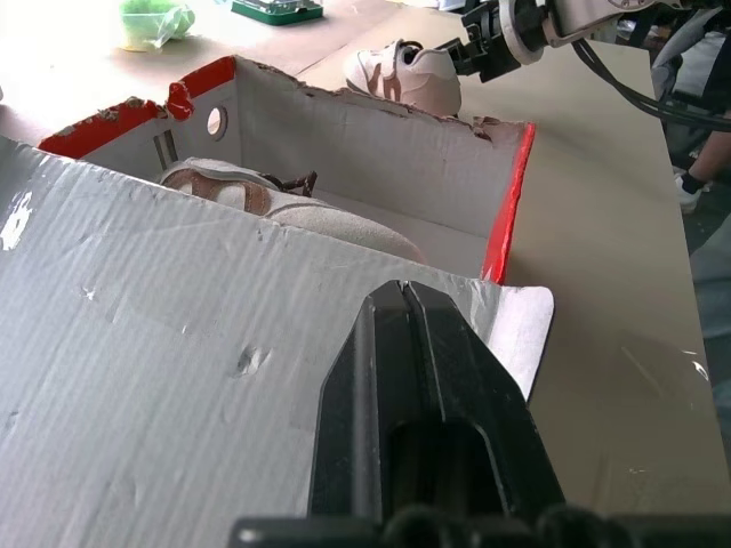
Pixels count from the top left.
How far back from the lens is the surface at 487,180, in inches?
9.8

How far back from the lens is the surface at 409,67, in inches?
14.2

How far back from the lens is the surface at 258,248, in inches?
4.9

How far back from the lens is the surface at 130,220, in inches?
5.1

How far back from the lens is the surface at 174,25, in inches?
17.2

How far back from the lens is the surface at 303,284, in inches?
4.7

